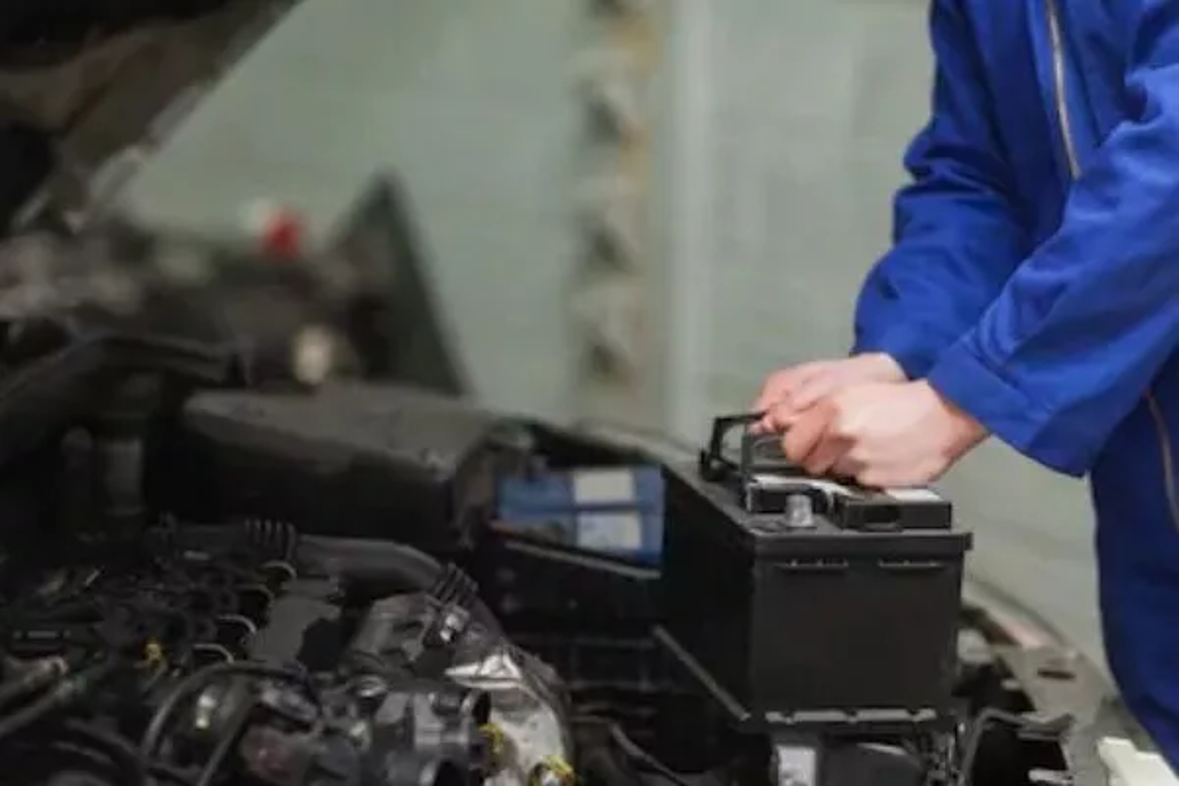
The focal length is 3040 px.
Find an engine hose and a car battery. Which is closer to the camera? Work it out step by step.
Engine hose: at (384, 568), depth ~ 277.3 cm
Car battery: at (810, 590), depth ~ 236.0 cm
Comparison: 236.0 < 277.3
Closer: car battery
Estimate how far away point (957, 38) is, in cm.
272.8
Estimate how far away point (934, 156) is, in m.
2.80
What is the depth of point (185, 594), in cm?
261.4
